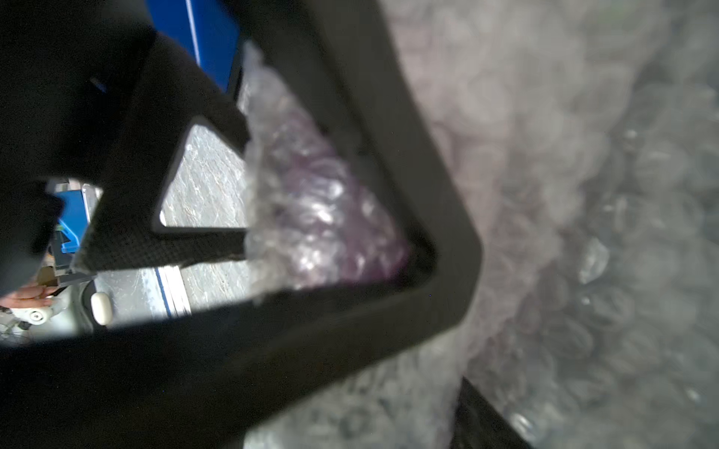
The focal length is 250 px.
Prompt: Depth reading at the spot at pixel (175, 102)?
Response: Approx. 7.8 cm.

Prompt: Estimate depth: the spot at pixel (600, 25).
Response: Approx. 5.9 cm.

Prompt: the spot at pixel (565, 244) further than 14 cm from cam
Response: No.

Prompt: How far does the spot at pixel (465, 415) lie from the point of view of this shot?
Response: Approx. 7.2 cm.

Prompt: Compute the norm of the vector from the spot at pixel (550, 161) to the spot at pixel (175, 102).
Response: Approx. 10.9 cm.

